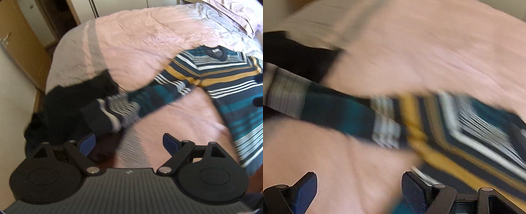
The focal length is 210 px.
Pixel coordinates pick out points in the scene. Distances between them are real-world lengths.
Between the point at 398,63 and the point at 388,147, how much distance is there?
0.835 ft

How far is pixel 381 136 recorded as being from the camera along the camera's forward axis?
398 mm

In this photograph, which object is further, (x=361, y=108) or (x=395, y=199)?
(x=361, y=108)

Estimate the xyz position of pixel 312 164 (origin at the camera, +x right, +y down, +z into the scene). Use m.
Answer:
(-0.138, 0.097, 0.341)

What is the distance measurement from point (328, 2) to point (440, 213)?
2.807 ft

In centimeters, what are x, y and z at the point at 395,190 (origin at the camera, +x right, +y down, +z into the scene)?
(0.5, 13.2, 33.2)

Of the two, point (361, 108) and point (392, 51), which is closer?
point (361, 108)

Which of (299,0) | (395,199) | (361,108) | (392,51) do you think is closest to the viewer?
(395,199)

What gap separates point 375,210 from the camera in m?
0.303

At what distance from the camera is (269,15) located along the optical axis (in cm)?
158.1

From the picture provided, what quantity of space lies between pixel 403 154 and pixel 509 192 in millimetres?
221

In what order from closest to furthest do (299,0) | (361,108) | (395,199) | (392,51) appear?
(395,199) < (361,108) < (392,51) < (299,0)

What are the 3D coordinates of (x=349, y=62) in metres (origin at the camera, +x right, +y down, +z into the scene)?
(-0.114, -0.118, 0.545)

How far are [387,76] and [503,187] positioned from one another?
0.357m

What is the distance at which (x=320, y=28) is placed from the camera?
0.641m

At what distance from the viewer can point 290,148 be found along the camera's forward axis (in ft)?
1.158

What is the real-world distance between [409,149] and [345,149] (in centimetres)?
11.6

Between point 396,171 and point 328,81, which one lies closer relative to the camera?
point 396,171

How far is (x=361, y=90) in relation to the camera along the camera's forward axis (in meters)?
0.482

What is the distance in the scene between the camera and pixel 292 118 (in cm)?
39.5

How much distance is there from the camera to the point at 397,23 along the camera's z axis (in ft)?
2.306

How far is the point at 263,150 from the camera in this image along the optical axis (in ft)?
1.108

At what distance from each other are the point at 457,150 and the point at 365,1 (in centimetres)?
66.1
